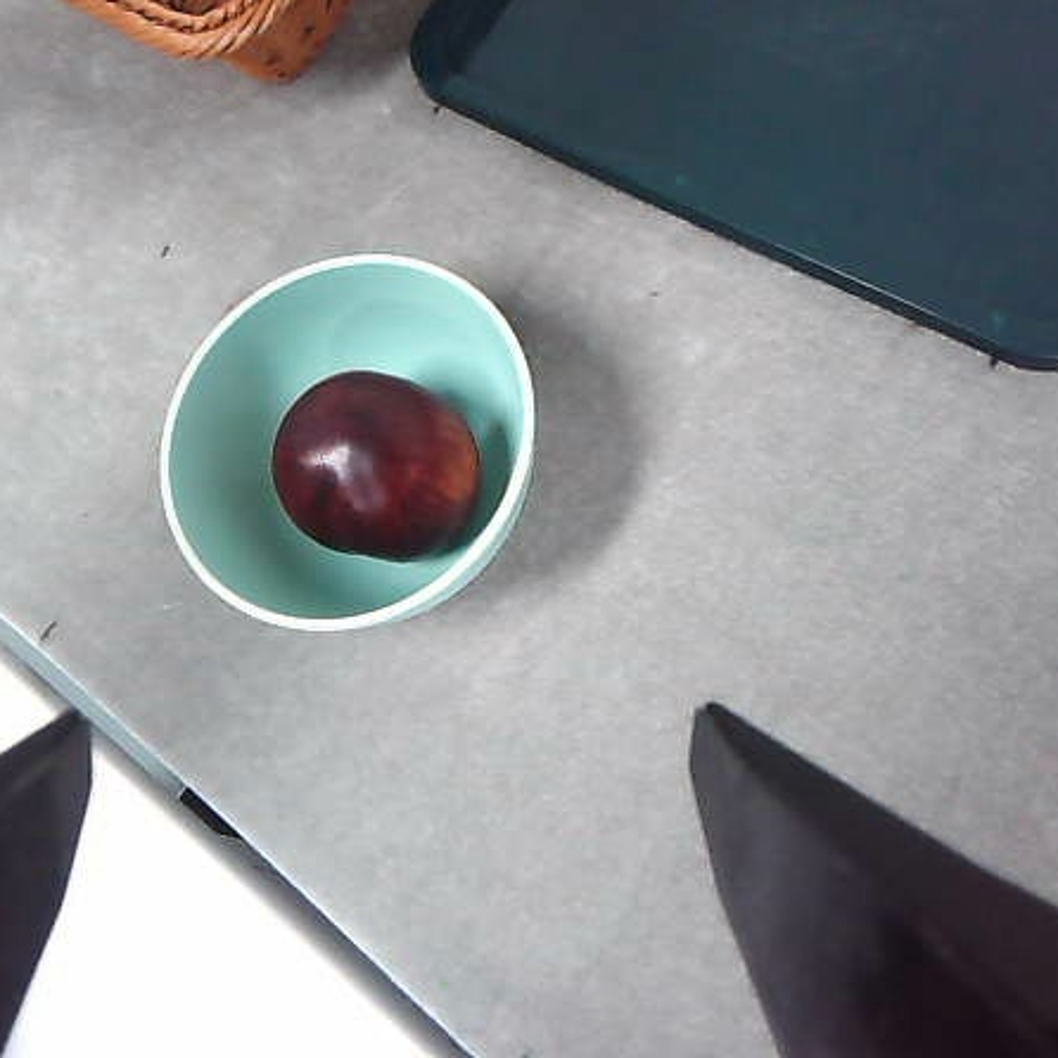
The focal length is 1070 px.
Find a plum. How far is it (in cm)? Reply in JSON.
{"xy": [373, 466], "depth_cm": 31.3}
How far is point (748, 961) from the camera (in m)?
0.108
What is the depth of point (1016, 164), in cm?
33.1
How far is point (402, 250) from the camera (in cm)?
40.0
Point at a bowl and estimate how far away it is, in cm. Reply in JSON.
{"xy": [243, 394], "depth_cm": 35.7}
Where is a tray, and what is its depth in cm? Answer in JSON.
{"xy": [800, 112], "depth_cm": 35.9}
